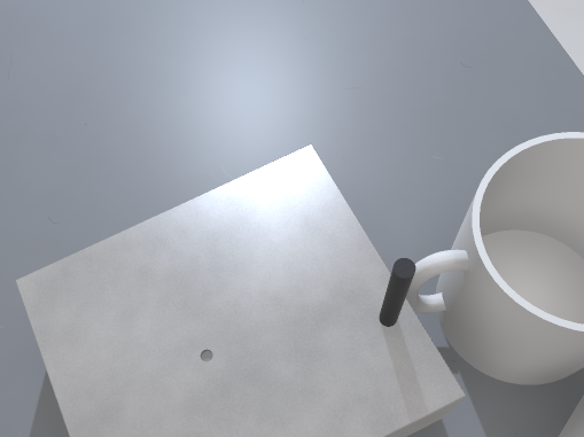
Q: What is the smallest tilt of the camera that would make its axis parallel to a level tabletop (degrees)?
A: Roughly 63 deg
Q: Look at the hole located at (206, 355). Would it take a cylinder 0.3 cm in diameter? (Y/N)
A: Y
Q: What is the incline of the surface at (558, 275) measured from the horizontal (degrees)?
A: Roughly 0 deg
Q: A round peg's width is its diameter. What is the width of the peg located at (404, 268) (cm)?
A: Roughly 0.9 cm
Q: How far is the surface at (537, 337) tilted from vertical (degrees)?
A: Roughly 0 deg
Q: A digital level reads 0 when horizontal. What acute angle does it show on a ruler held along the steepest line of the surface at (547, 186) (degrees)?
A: Roughly 89 deg
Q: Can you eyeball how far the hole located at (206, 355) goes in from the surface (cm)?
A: Roughly 0.3 cm
